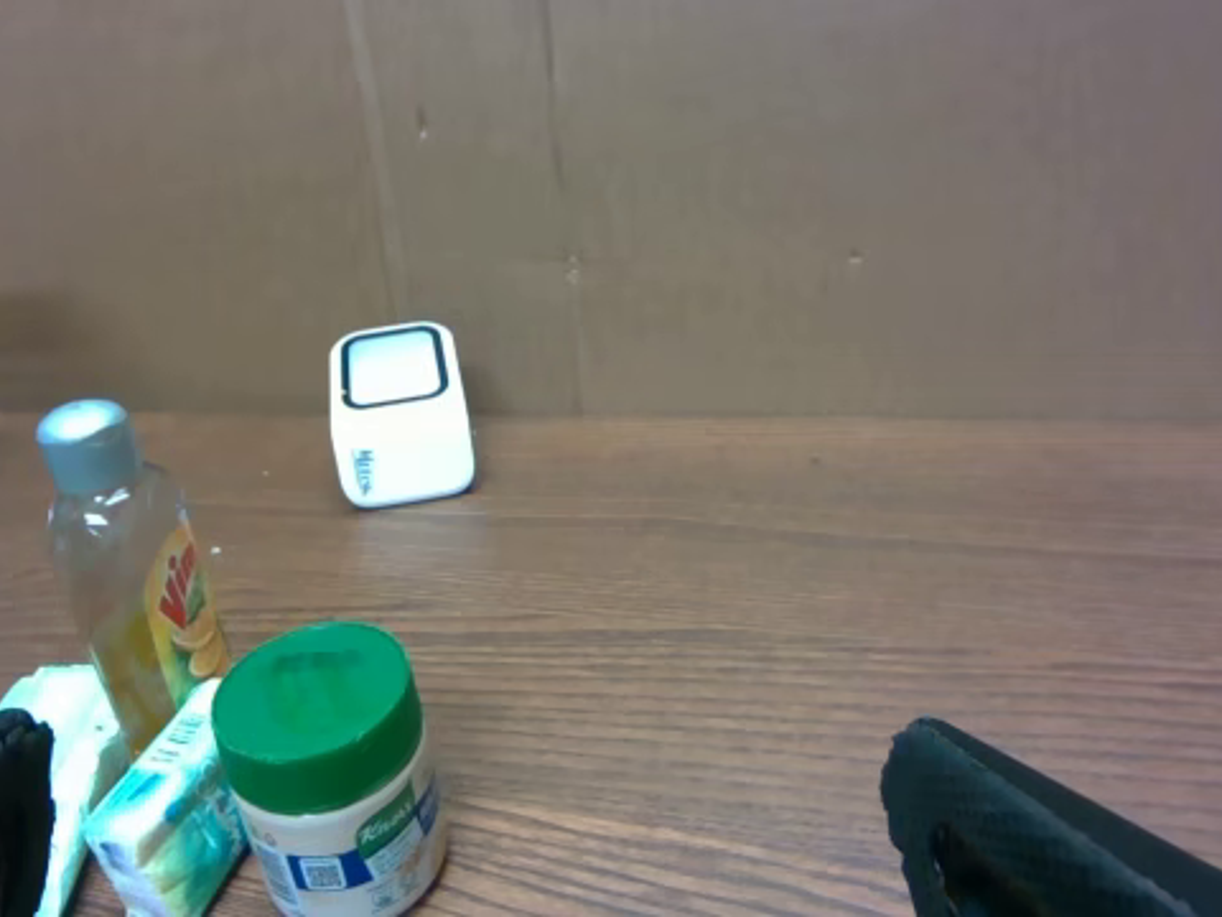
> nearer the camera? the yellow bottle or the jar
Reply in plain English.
When the yellow bottle and the jar are compared by distance to the camera, the closer is the jar.
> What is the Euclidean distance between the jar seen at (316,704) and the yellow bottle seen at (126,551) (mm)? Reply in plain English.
The estimated distance from the yellow bottle seen at (126,551) to the jar seen at (316,704) is 101 millimetres.
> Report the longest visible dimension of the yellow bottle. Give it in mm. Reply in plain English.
At full length, the yellow bottle measures close to 124 millimetres.
